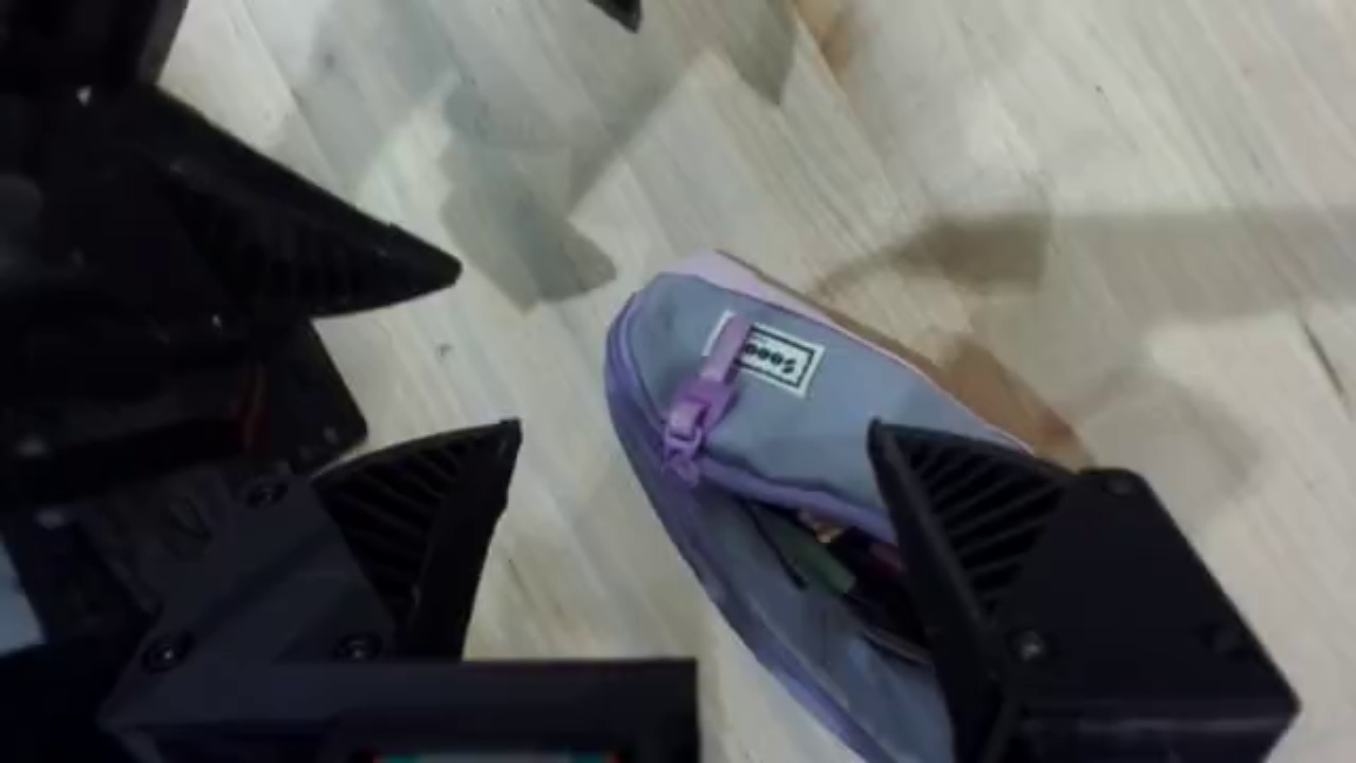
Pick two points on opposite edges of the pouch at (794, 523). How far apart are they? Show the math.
Real span ≈ 10.7 cm
Edges: (727, 617), (909, 365)
Apparent span = √((909 − 727)² + (617 − 365)²) = 311 px
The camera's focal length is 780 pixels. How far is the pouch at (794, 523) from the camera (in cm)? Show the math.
Depth = focal length × real span ÷ apparent span = 780 × 10.7 ÷ 311 = 26.8 cm
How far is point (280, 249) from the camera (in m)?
0.221
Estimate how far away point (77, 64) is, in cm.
18.3
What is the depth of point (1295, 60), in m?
0.251
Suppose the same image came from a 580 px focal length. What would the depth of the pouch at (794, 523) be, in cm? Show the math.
Depth = focal length × real span ÷ apparent span = 580 × 10.7 ÷ 311 = 20.0 cm
